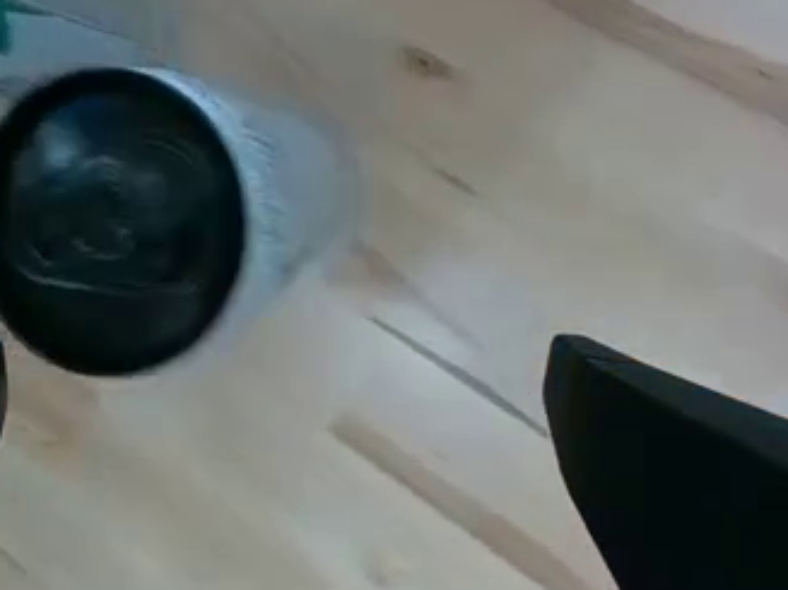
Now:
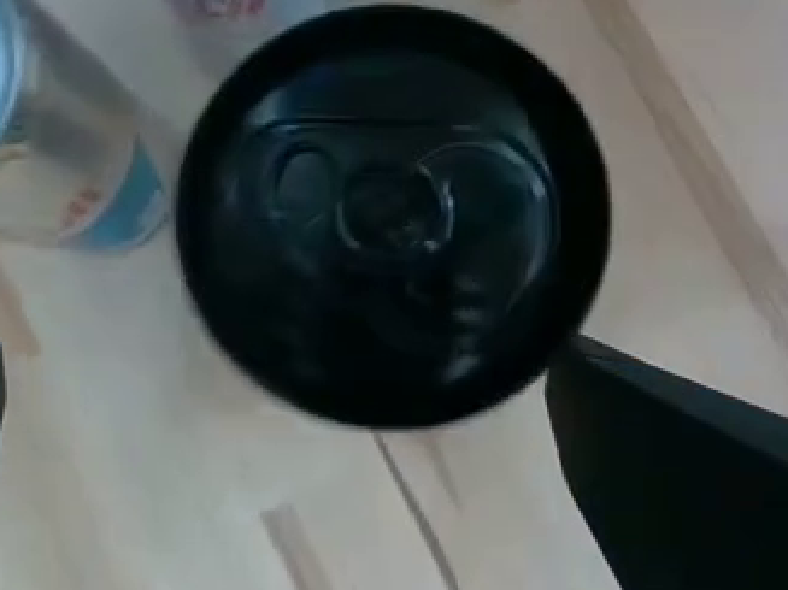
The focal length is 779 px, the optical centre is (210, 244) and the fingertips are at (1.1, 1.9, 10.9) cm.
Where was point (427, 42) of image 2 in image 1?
[81, 89]
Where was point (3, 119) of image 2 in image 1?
out of view
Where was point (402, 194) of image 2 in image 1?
[105, 203]
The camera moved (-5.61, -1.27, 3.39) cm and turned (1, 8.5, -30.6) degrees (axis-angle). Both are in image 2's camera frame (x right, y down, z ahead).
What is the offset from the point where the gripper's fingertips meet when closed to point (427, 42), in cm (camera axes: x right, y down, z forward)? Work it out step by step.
Same point in image 1: (81, 89)
Lens distortion: small
Without the rotation = (81, 89) rotated by (-1, -8.5, 30.6) degrees = (62, 23)
Parallax in x = 62 - 427 = -365 px
Pixels from centre = 62 - 210 = -148 px
Depth = (focal length · move right - pixels from centre · move ahead) / parallax = (779 · (-5.61) - (-148) · 3.39) / (-365) = (-4370.19 - (-501.72)) / (-365) = -3868.47 / (-365) = 10.6 cm
Right of the camera = (x - centre x) · depth / focal length = (427 - 210) · 10.6 / 779 = 3.0 cm
Down from the camera = (y - centre y) · depth / focal length = (42 - 244) · 10.6 / 779 = -2.7 cm
From the fingertips = (right, down, depth) - fingertips = (3.0, -2.7, 10.6) - (1.1, 1.9, 10.9) = (1.9, -4.6, -0.3) cm
Between the fingers? no
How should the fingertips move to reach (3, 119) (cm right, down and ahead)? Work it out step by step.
Same point in image 1: out of view, so can't triangulate
Estimated depth ≈ 13.3 cm
Right of the camera = (x - centre x) · depth / focal length = (3 - 210) · 13.3 / 779 = -3.5 cm
Down from the camera = (y - centre y) · depth / focal length = (119 - 244) · 13.3 / 779 = -2.1 cm
From the fingertips = (right, down, depth) - fingertips = (-3.5, -2.1, 13.3) - (1.1, 1.9, 10.9) = (-4.6, -4.0, 2.4) cm
Between the fingers? no
